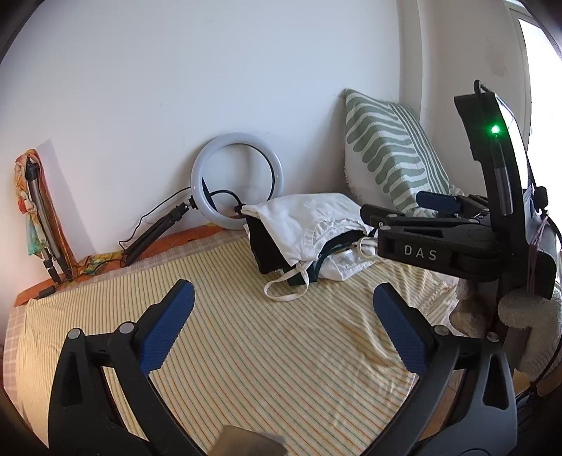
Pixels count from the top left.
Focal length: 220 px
Judging by eye, the point at (334, 189) is 0.84m from the camera.
Judging by eye, the point at (399, 237) is 0.12m from the camera.
Judging by eye, the point at (396, 317) is 0.08m from the camera.
Judging by eye, the point at (444, 336) is 0.05m from the camera.
Judging by eye, the point at (287, 151) is 0.64m from the camera.
Judging by eye, the point at (253, 165) is 0.58m from the camera.
